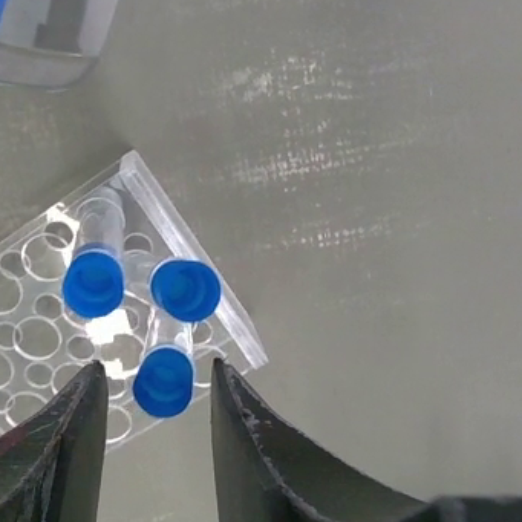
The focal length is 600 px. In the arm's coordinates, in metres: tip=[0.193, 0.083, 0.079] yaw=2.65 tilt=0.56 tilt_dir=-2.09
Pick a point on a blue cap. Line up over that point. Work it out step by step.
Blue cap: at (185, 288)
Spot straight below the gripper: (158, 290)
Error right in the image ~ 0.005 m
Error up in the image ~ 0.029 m
Image right, in the arm's axes = (cos(yaw), sin(yaw)) = (cos(2.65), sin(2.65)) = (-0.882, 0.472)
Image up, in the arm's axes = (-sin(yaw), cos(yaw)) = (-0.472, -0.882)
Move = error right * image right + error up * image up = 0.005 * (-0.882, 0.472) + 0.029 * (-0.472, -0.882) = (-0.018, -0.023) m
Goal = tip + move = (0.193, 0.083) + (-0.018, -0.023) = (0.175, 0.060) m
Distance to move = sqrt((-0.018)**2 + (-0.023)**2) = 0.029 m
Lined up already (within 0.02 m)? 0.029 >= 0.02, so no
